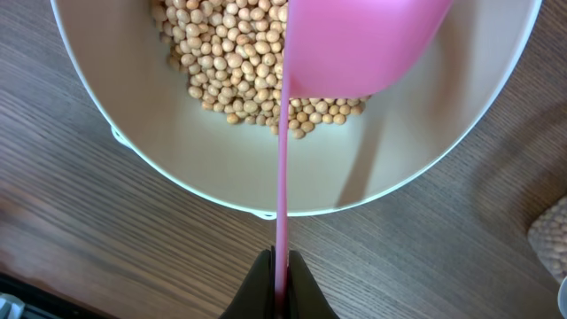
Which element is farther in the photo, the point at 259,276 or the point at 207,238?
the point at 207,238

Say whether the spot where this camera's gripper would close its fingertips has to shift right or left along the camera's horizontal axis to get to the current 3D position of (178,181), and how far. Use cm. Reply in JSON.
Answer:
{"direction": "left", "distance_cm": 4.6}

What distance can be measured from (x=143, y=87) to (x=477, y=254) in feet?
0.982

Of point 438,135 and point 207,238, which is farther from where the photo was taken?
point 207,238

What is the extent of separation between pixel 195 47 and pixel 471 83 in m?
0.125

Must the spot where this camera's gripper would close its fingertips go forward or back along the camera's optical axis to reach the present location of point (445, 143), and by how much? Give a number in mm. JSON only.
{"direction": "forward", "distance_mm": 18}

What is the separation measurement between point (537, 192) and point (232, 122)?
246mm

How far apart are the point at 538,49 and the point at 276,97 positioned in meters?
0.176

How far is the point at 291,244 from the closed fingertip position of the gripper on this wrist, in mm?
184

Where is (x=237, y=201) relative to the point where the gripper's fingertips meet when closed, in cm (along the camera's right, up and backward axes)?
(-2.0, 1.5, -4.1)

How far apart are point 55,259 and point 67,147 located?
14.7 centimetres

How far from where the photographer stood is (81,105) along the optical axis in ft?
0.763

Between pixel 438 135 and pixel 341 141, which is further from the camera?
pixel 341 141

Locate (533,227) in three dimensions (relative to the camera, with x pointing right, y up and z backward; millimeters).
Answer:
(209, -56, -234)

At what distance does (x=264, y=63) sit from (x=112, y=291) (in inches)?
12.72

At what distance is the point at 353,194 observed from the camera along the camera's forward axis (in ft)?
0.426

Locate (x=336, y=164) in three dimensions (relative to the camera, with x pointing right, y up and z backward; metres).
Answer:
(0.029, -0.003, -0.151)

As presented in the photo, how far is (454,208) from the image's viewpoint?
0.241 metres

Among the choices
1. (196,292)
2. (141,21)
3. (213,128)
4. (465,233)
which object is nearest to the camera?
(141,21)

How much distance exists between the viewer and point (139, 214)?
27.5cm

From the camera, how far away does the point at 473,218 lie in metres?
0.243

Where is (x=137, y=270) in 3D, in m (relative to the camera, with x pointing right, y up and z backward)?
(-0.153, -0.120, -0.307)

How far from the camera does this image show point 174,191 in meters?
0.260

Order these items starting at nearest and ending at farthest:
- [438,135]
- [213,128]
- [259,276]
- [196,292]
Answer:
[259,276] → [438,135] → [213,128] → [196,292]

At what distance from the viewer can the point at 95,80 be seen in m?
0.118

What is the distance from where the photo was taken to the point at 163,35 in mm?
151

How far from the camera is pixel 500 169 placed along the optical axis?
22.3cm
